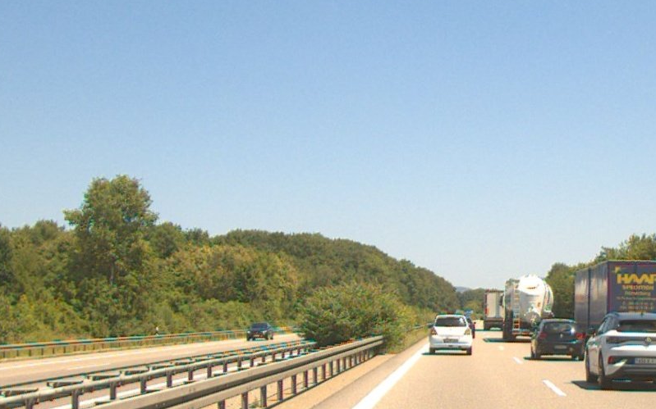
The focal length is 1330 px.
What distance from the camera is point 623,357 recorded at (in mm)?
26131

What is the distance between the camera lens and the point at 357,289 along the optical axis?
51.4m

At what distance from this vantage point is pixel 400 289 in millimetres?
54228

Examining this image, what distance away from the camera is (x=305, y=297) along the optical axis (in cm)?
5069

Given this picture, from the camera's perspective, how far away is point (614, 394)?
25.5 meters
